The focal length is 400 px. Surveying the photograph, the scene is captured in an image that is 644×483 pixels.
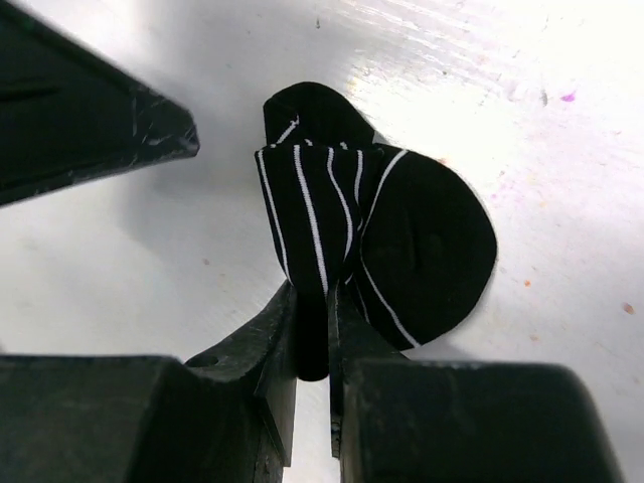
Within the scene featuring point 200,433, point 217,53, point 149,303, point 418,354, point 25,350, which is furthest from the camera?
point 25,350

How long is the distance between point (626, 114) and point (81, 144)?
15.5cm

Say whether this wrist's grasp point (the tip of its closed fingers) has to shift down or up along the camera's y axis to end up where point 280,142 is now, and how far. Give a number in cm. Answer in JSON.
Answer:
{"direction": "up", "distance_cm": 5.3}

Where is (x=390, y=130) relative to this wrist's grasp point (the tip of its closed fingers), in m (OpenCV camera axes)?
(0.028, -0.060, 0.000)

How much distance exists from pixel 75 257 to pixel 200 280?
9.9 centimetres

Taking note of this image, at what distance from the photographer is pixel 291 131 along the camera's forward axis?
14.2cm

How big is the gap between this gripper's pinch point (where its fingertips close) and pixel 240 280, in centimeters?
4.7

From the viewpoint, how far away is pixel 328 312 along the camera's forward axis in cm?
10.7

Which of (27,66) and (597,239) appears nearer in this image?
(27,66)

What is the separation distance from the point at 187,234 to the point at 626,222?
6.97 inches

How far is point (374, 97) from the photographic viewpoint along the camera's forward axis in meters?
0.15

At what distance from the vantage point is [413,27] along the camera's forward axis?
0.14 meters

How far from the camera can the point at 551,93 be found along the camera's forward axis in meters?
0.13

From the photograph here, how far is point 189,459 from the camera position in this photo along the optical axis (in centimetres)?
3.5

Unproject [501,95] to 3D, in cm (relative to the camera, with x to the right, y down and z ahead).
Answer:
(5.8, -4.9, 13.3)

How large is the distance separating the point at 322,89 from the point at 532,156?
8.0cm

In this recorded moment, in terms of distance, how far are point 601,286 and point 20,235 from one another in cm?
32.2

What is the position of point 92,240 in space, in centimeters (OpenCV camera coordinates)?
(-13.8, 0.1, 22.7)

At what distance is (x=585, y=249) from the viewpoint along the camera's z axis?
12.3 cm

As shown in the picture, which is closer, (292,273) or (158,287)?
(292,273)

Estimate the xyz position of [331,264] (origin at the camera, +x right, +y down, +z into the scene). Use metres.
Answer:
(0.000, 0.009, 0.137)

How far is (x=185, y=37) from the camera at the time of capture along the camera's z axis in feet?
0.63

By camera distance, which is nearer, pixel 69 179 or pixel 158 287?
pixel 69 179

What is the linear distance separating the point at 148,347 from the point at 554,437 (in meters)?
0.22

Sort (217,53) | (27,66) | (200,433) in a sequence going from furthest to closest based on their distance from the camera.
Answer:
(217,53), (27,66), (200,433)

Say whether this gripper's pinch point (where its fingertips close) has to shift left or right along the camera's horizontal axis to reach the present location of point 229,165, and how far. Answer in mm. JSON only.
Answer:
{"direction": "left", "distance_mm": 41}

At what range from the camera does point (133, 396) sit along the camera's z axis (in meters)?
0.03
